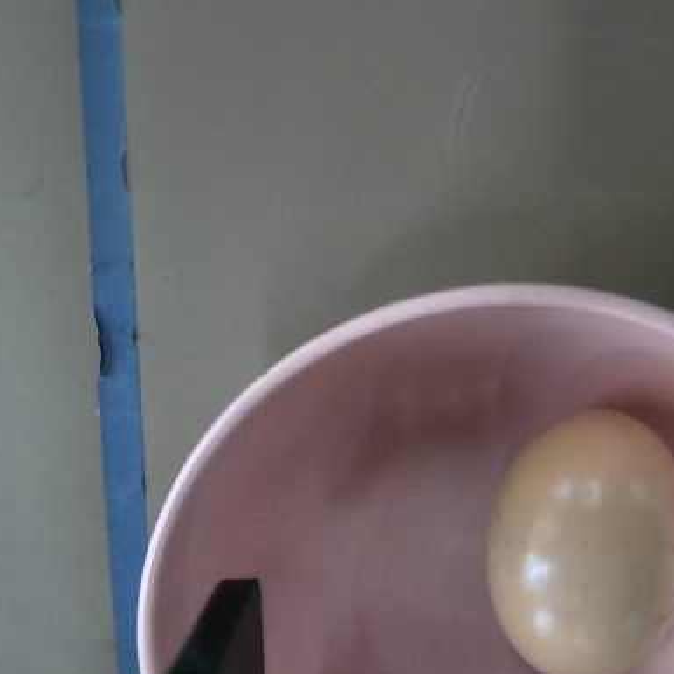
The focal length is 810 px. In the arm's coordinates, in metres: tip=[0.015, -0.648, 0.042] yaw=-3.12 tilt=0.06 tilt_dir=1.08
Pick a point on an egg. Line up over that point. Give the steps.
Egg: pixel (592, 526)
Going straight down, the gripper lands at: (500, 582)
Error right in the picture ≈ 0.018 m
Error up in the picture ≈ 0.014 m
Picture right, in the arm's axes = (cos(yaw), sin(yaw)) = (cos(-3.12), sin(-3.12)) = (-1.000, -0.022)
Picture up, in the arm's axes = (-sin(yaw), cos(yaw)) = (0.022, -1.000)
Move = error right × picture right + error up × picture up = 0.018 × (-1.000, -0.022) + 0.014 × (0.022, -1.000) = (-0.018, -0.014) m
Goal = tip + move = (0.015, -0.648) + (-0.018, -0.014) = (-0.003, -0.662) m
Length of the move = √((-0.018)² + (-0.014)²) = 0.023 m
Lined up to begin with (within 0.02 m)? 0.023 ≥ 0.02, so no
